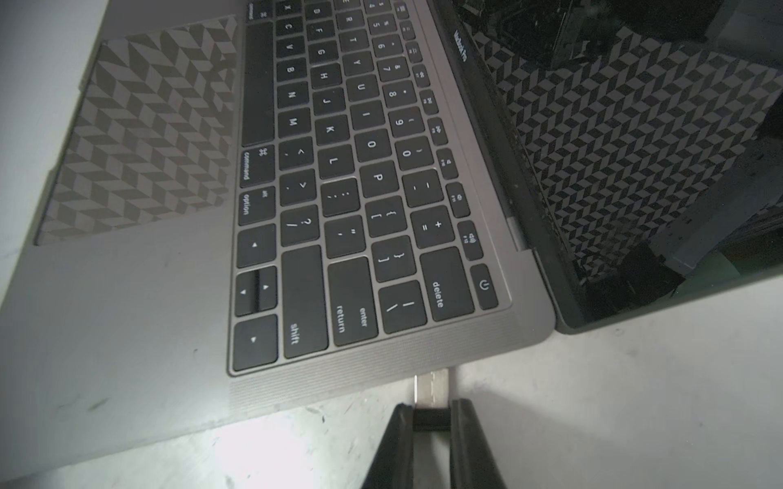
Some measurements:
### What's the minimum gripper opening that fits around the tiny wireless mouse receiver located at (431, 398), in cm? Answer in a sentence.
Measured across, the tiny wireless mouse receiver located at (431, 398) comes to 1.2 cm.

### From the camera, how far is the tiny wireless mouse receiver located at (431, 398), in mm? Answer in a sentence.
The depth of the tiny wireless mouse receiver located at (431, 398) is 96 mm.

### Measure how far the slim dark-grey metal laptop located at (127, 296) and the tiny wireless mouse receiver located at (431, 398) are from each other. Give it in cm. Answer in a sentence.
In the real scene, the slim dark-grey metal laptop located at (127, 296) and the tiny wireless mouse receiver located at (431, 398) are separated by 12.3 cm, point to point.

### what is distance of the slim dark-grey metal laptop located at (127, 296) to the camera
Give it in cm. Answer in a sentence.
The slim dark-grey metal laptop located at (127, 296) is at a depth of 10.8 cm.

